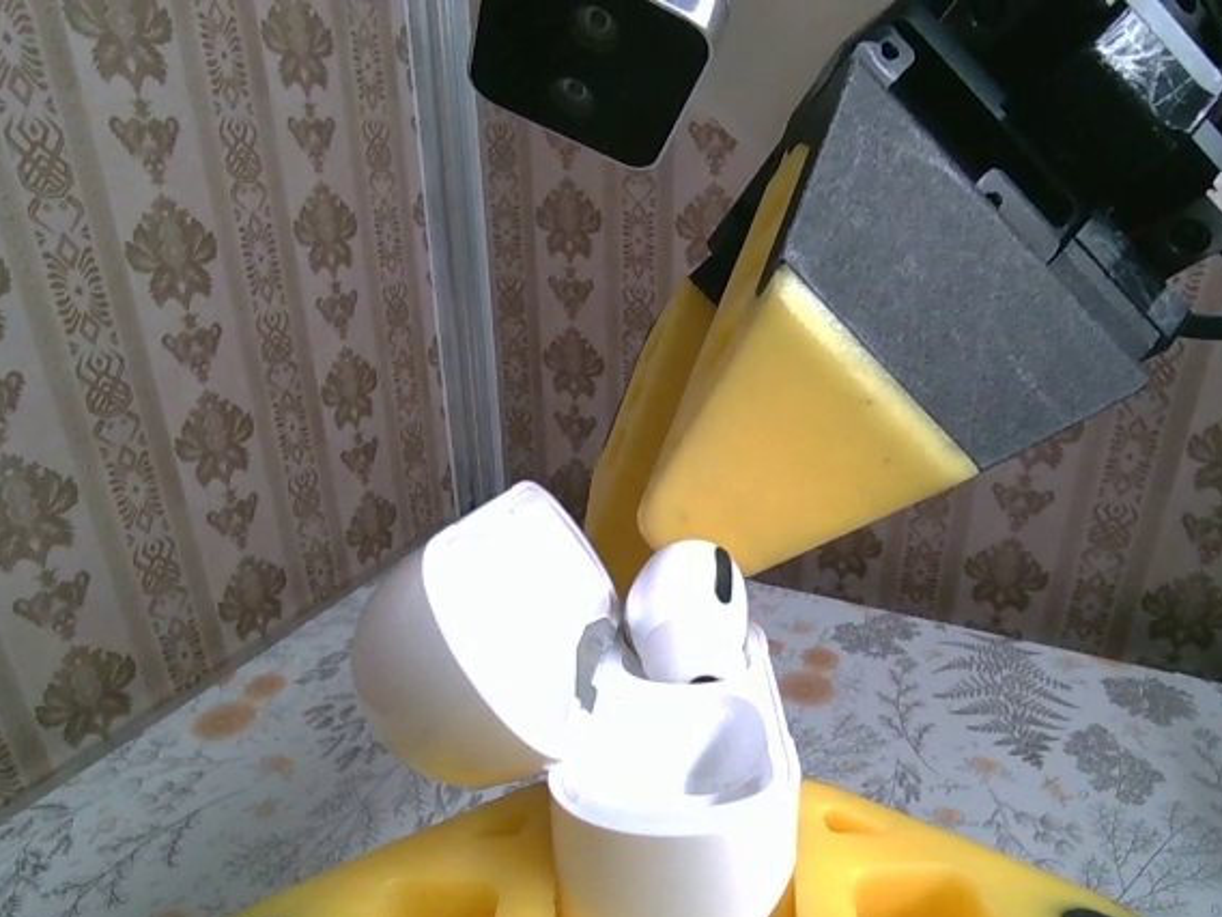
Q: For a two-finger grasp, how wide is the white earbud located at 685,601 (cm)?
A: 1.4
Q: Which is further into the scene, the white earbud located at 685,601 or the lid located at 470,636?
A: white earbud
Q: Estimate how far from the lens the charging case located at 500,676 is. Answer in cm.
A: 6.4
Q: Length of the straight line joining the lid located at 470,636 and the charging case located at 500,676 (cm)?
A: 0.4
